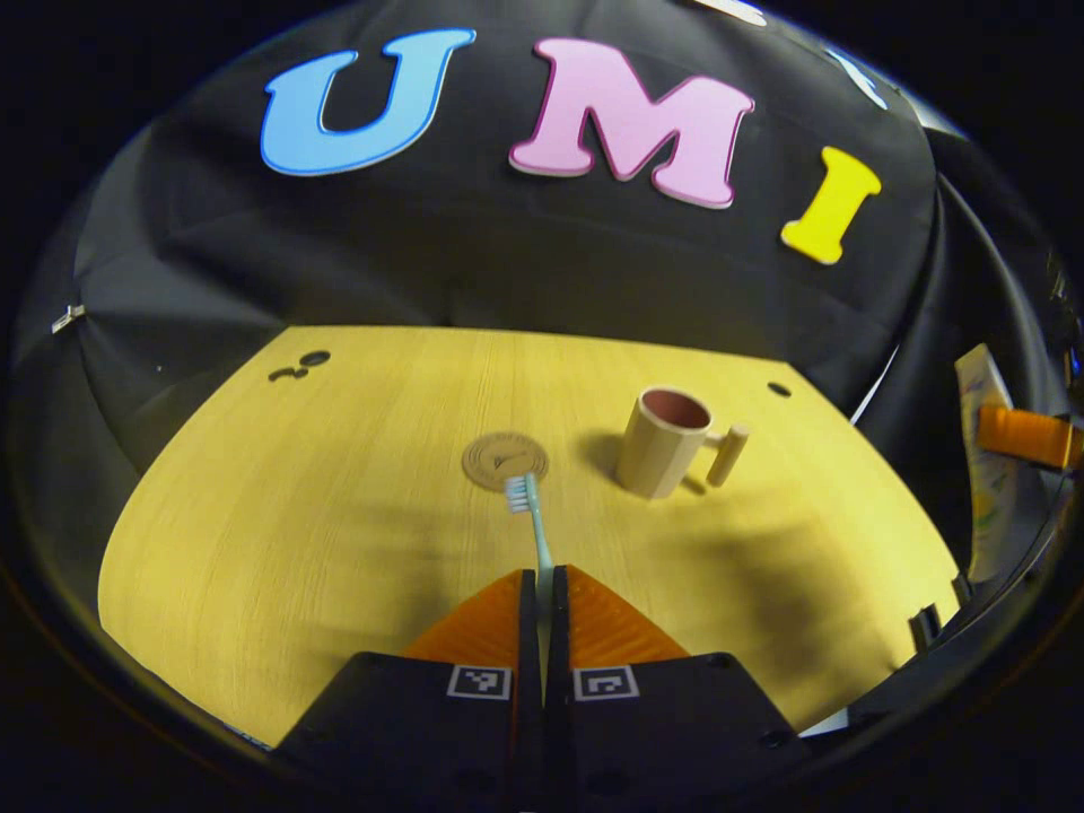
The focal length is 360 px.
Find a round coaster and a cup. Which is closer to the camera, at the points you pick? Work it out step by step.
Round coaster: pixel (506, 455), depth ≈ 39.2 cm
Cup: pixel (666, 433), depth ≈ 30.8 cm
Comparison: 30.8 < 39.2
Closer: cup
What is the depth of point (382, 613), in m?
0.218
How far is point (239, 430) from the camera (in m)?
0.340
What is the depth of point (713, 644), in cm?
21.9
